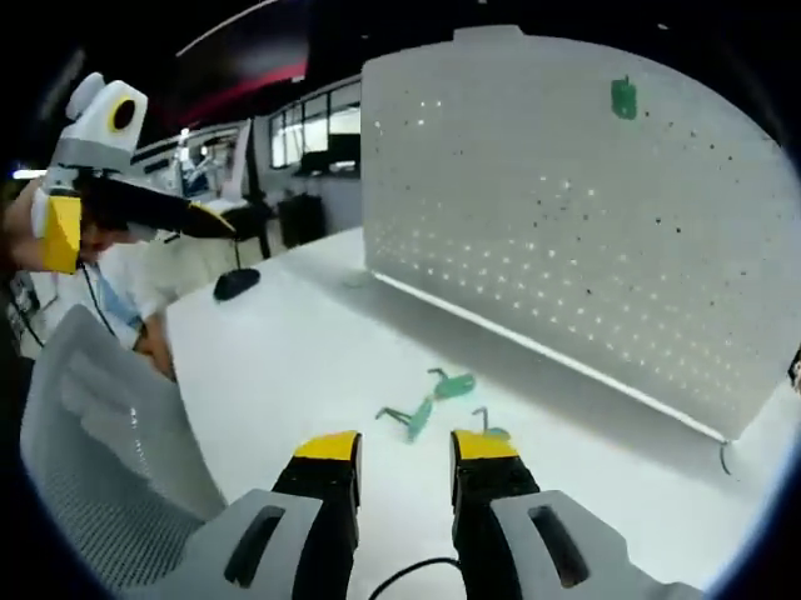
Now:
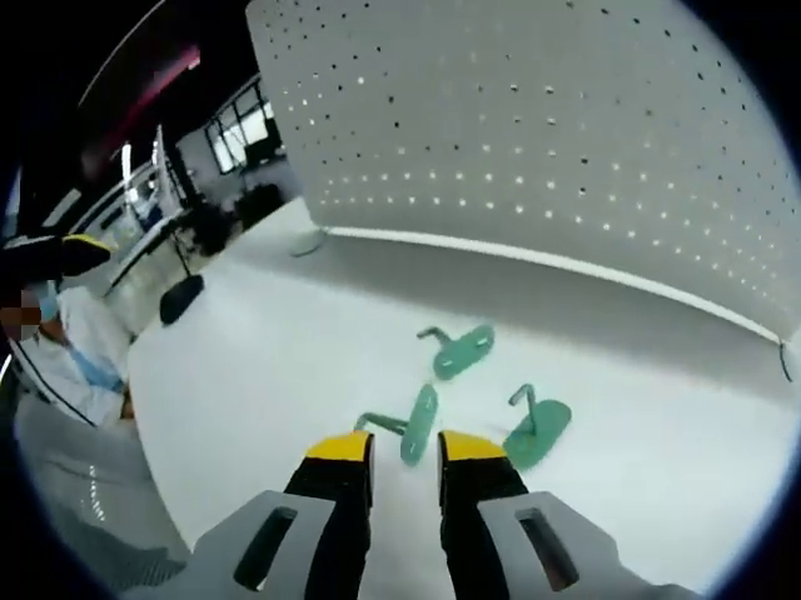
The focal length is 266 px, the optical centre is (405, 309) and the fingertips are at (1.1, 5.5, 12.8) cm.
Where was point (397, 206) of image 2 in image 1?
[433, 278]
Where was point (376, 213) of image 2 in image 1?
[417, 276]
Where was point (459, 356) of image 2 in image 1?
[451, 389]
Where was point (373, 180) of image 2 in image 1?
[423, 254]
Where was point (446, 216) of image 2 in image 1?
[465, 295]
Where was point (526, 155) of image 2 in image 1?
[531, 272]
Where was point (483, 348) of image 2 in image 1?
[468, 388]
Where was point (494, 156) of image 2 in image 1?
[510, 267]
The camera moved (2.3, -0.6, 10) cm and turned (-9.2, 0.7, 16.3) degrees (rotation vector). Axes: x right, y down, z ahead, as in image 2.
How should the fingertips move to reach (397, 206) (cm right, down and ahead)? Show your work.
Match in image 1: (433, 278)
Lens distortion: too large to triangulate
Estimated depth ≈ 25.9 cm
Right of the camera ≈ -0.8 cm
Down from the camera ≈ -10.6 cm
Offset = (right, down, depth) - fingertips = (-0.8, -10.6, 25.9) - (1.1, 5.5, 12.8) = (-1.9, -16.1, 13.1) cm
Is that point where the fingertips would close? no
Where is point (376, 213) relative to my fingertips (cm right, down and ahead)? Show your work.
Match in image 1: (417, 276)
Lens distortion: too large to triangulate
Estimated depth ≈ 27.9 cm
Right of the camera ≈ -3.2 cm
Down from the camera ≈ -10.7 cm
Offset = (right, down, depth) - fingertips = (-3.2, -10.7, 27.9) - (1.1, 5.5, 12.8) = (-4.3, -16.2, 15.1) cm
Is that point where the fingertips would close? no
